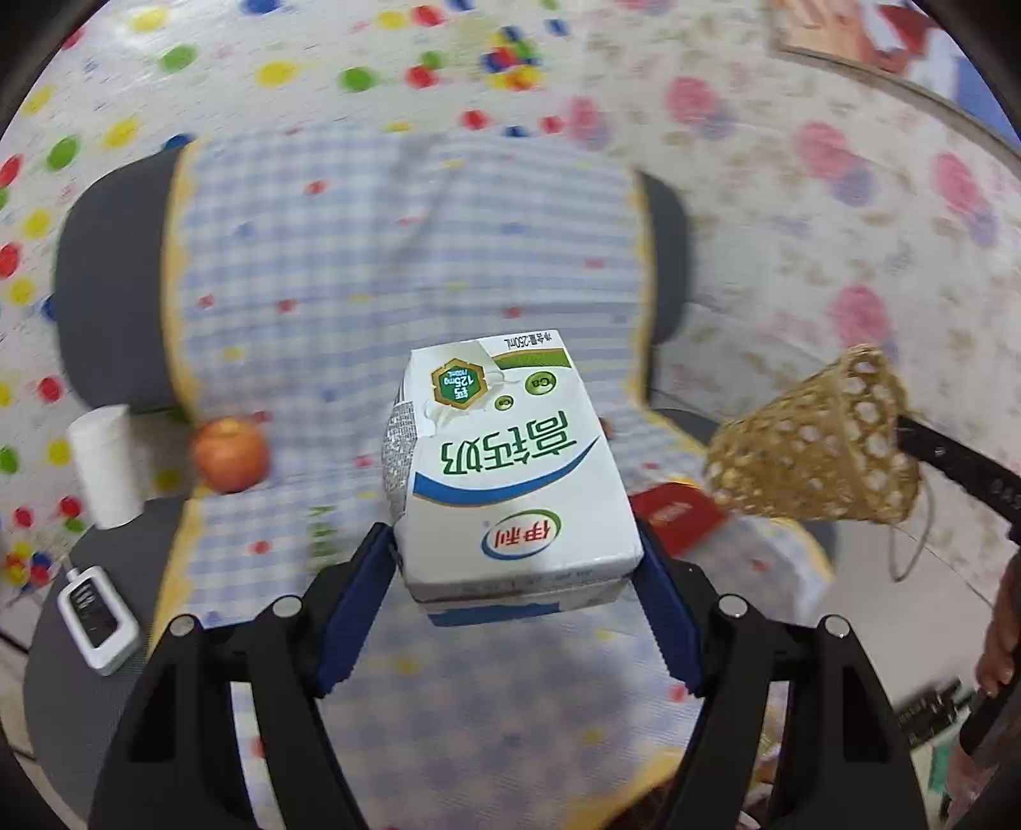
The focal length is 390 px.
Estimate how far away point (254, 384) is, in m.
0.326
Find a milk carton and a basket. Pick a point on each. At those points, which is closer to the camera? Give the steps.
Milk carton: pixel (505, 473), depth ≈ 10.7 cm
Basket: pixel (811, 447), depth ≈ 13.7 cm
Depths: 10.7 < 13.7
Answer: milk carton
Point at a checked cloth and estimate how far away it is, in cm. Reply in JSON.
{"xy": [396, 269], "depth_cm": 34.4}
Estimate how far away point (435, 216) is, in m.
0.351
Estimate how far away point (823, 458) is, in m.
0.131
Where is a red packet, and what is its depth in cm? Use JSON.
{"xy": [677, 518], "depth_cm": 32.2}
